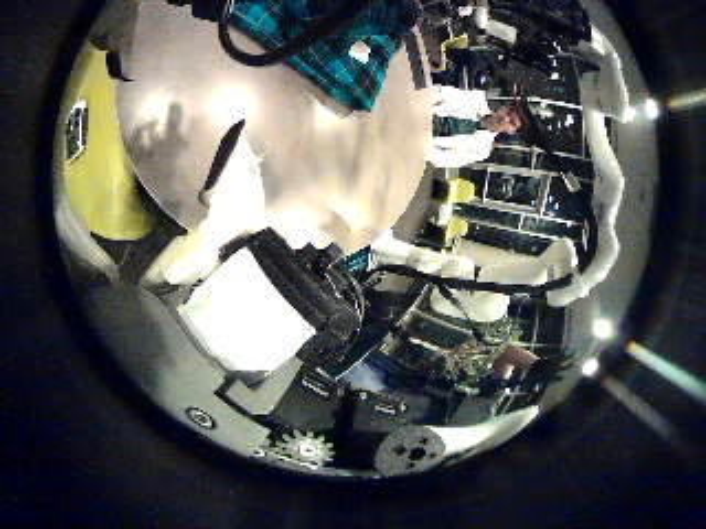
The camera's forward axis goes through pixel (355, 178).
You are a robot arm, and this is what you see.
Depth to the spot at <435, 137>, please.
0.959 m

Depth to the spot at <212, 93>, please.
0.138 m

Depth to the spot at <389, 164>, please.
0.436 m

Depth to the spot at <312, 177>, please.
0.263 m

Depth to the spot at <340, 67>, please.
0.233 m

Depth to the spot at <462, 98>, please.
0.877 m

